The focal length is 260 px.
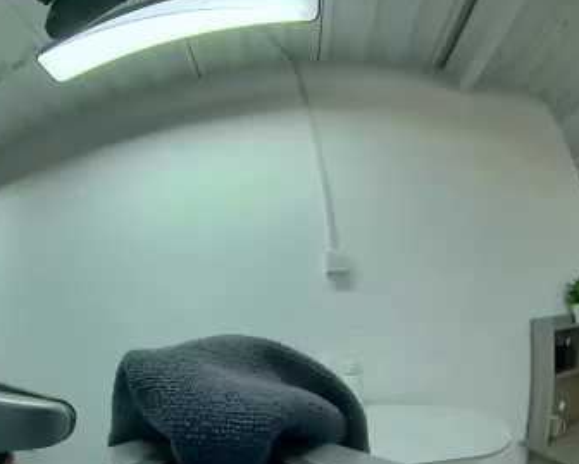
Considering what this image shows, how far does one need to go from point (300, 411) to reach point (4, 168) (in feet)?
8.707

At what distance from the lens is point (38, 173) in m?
1.325

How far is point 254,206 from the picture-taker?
1224 millimetres

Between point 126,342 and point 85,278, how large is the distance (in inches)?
17.07

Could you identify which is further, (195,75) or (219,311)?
(195,75)

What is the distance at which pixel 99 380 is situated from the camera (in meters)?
0.882

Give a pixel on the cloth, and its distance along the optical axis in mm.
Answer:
[226, 402], 61 mm

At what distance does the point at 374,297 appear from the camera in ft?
3.583

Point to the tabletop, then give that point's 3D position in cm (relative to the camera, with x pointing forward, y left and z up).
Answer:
(433, 430), at (61.5, -47.1, -55.1)

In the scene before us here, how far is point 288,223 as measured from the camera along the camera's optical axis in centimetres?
119.6

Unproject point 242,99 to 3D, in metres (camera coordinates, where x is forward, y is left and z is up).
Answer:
(1.468, 0.240, 0.764)

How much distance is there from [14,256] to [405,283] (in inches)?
88.34

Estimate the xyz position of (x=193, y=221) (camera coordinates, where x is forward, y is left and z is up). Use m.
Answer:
(1.189, 0.444, 0.062)

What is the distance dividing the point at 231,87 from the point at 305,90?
422 millimetres

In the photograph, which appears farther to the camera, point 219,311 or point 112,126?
point 112,126

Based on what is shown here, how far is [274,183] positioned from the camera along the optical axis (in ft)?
4.158

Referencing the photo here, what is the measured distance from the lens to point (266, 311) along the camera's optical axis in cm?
105.1

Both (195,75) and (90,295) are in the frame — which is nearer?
(90,295)

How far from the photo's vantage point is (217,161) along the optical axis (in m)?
1.311
